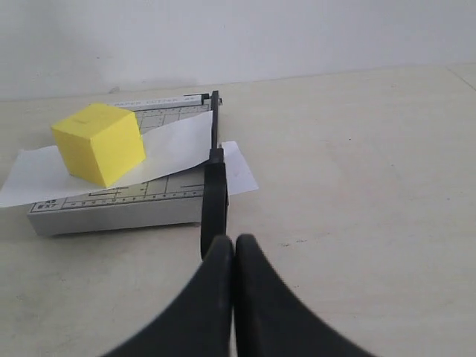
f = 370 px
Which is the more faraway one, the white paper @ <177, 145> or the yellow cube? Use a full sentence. Of the pair the white paper @ <177, 145> and the yellow cube, the one farther out is the white paper.
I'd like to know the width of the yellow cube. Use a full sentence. A gripper closing on the yellow cube needs an opening of about 0.088 m.
